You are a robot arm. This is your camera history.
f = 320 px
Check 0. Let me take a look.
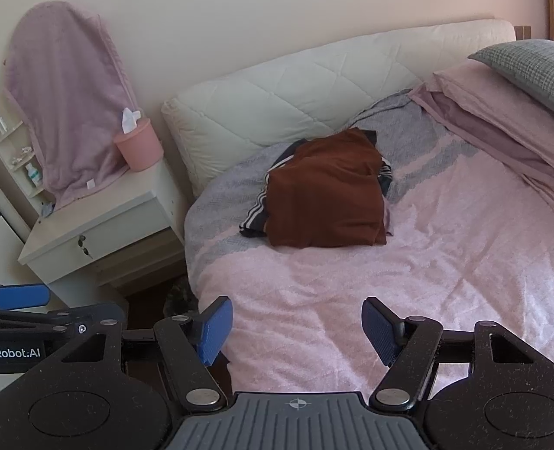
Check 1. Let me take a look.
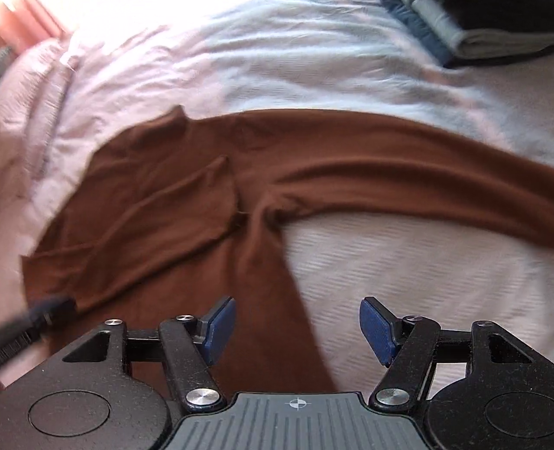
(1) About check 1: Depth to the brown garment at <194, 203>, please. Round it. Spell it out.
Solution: Fourteen inches
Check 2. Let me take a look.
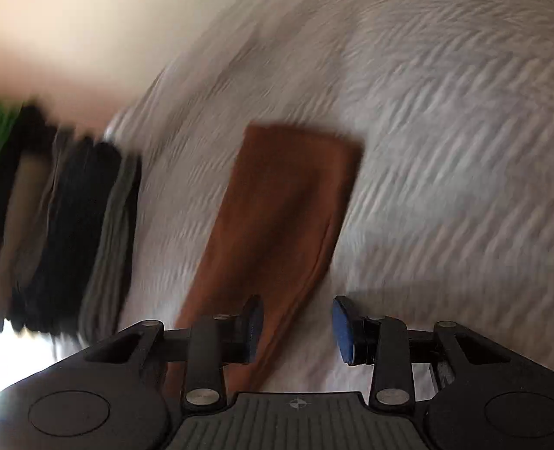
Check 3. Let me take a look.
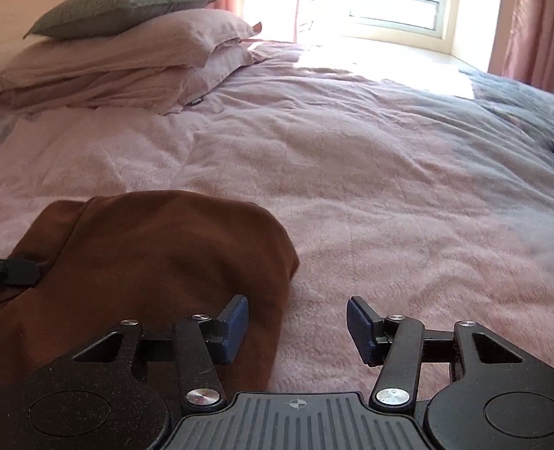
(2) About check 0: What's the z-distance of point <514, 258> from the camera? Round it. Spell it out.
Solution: Nineteen inches
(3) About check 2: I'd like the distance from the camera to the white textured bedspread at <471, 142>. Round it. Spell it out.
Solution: Five inches
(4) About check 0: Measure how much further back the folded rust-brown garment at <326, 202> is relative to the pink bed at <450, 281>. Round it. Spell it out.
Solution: Seven inches
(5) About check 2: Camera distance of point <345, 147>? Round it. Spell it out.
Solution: Seven inches
